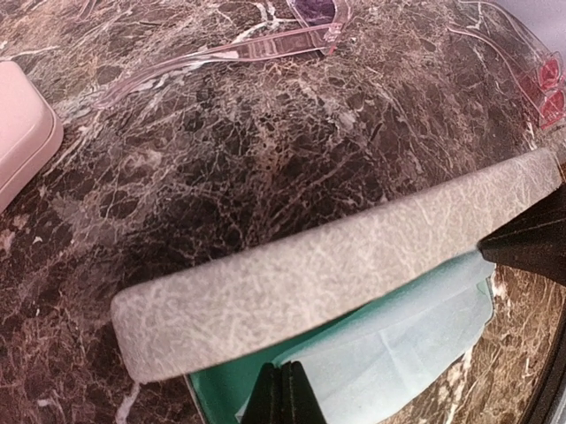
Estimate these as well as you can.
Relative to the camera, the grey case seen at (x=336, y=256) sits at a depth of two inches.
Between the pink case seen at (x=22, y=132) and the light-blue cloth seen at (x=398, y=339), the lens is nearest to the pink case.
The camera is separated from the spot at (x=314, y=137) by six inches.
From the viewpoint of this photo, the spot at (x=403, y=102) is seven inches away.
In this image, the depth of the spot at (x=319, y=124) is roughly six inches.
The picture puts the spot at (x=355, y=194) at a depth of six inches.
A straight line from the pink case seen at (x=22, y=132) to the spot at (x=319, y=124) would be six inches long.
